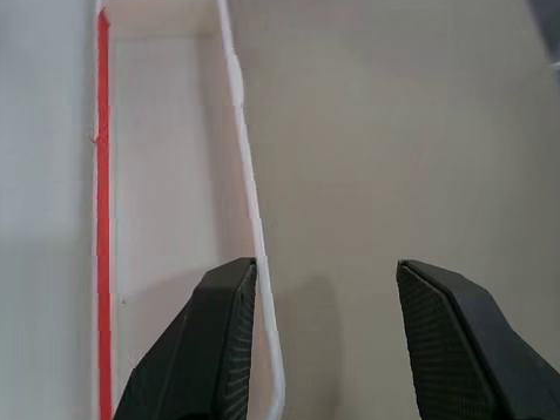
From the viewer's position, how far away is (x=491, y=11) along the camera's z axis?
0.600 feet

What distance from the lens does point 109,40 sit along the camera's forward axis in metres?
0.15

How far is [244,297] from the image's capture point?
9.4 cm

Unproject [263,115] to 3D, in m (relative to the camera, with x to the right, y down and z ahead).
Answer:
(-0.005, -0.030, 0.150)

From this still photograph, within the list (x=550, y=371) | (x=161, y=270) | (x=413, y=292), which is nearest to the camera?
(x=550, y=371)

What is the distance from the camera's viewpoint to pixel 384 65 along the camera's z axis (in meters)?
0.16

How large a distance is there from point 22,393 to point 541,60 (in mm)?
195

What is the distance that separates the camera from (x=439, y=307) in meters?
0.08

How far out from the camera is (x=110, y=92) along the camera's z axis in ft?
0.47

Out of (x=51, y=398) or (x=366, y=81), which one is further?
(x=366, y=81)

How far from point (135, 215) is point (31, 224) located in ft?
0.09

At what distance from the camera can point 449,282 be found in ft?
0.27

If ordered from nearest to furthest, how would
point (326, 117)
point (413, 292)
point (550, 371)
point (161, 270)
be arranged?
point (550, 371) < point (413, 292) < point (161, 270) < point (326, 117)

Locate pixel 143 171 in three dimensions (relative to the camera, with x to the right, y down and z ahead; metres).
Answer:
(-0.038, -0.011, 0.133)

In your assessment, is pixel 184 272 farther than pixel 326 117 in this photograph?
No

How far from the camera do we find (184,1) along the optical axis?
0.15 m

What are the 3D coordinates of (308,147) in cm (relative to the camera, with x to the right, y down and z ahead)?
(0.9, -1.9, 14.5)

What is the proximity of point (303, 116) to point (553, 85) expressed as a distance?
0.306 ft

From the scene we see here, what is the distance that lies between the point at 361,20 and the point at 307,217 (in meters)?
0.09

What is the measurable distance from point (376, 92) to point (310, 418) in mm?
106

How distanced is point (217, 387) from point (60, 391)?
0.197ft

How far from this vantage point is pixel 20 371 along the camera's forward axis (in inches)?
4.07
